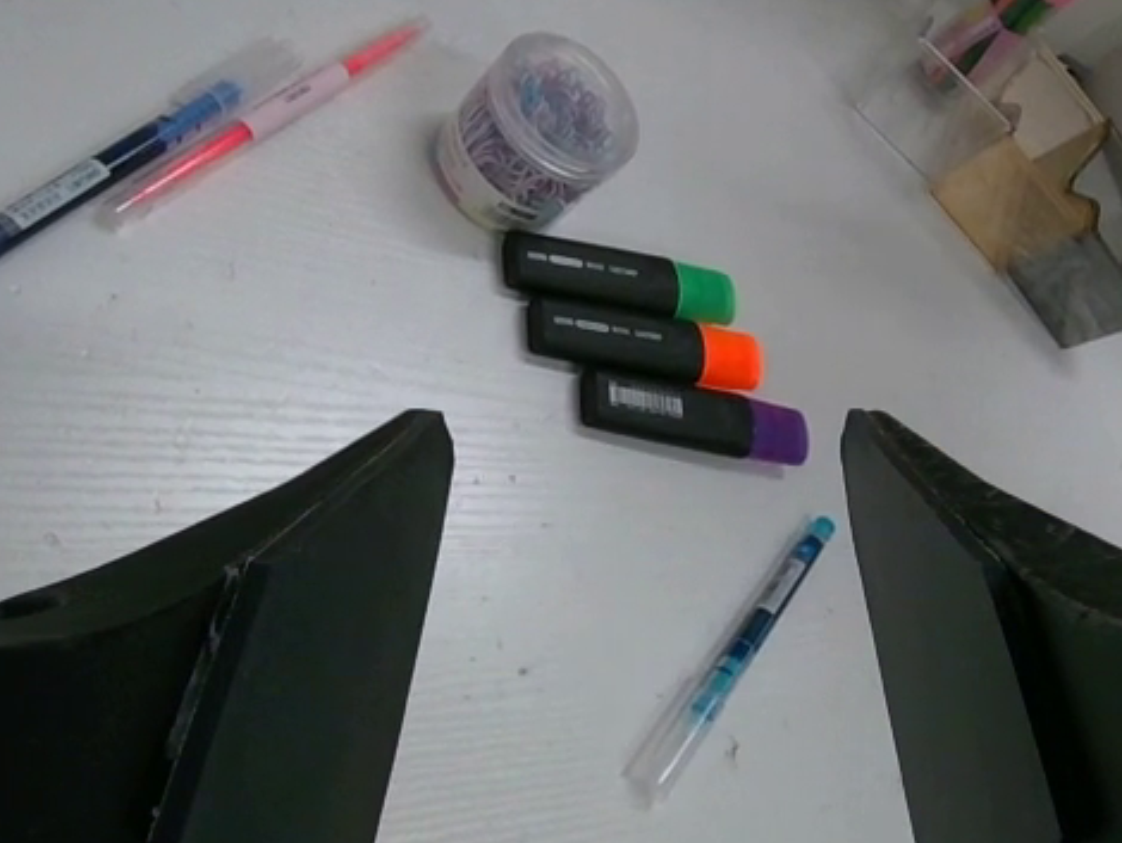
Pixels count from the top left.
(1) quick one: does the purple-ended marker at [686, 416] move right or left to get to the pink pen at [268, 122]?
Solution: Left
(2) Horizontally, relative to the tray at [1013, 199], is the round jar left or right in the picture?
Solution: Left
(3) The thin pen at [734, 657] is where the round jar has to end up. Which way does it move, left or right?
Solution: Right
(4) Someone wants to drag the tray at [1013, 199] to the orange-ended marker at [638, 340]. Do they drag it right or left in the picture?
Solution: Left
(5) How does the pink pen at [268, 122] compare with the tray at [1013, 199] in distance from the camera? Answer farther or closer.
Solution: Closer
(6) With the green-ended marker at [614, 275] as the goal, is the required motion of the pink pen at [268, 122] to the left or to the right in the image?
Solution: Right
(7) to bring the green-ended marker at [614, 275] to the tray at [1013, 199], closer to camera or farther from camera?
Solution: Farther
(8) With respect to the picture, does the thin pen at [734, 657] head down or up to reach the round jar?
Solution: Up
